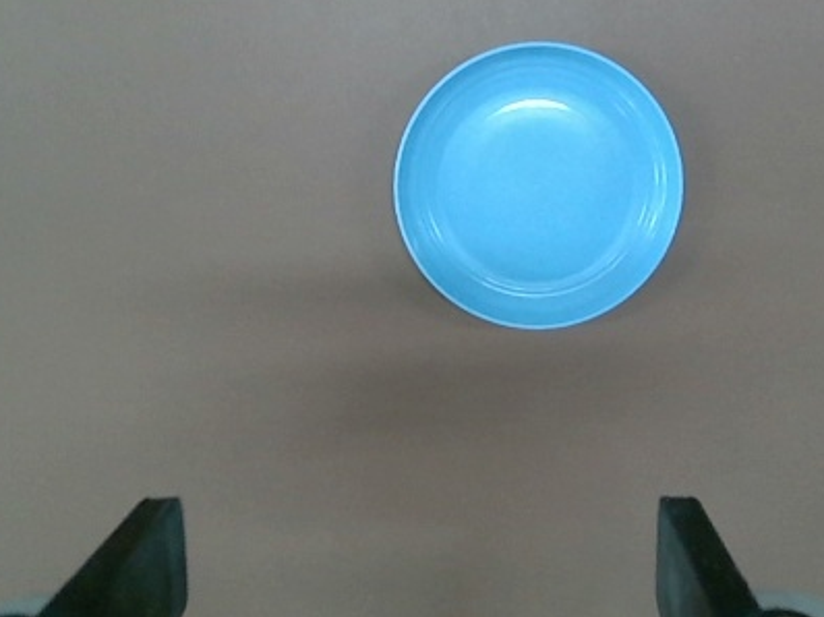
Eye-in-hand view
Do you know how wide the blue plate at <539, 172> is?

around 0.197 m

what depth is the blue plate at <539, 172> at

around 0.564 m

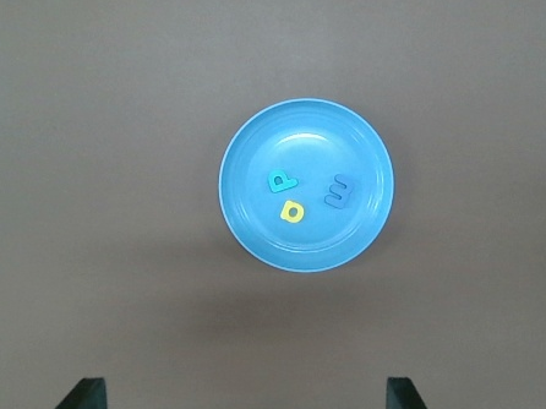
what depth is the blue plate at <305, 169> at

around 0.549 m

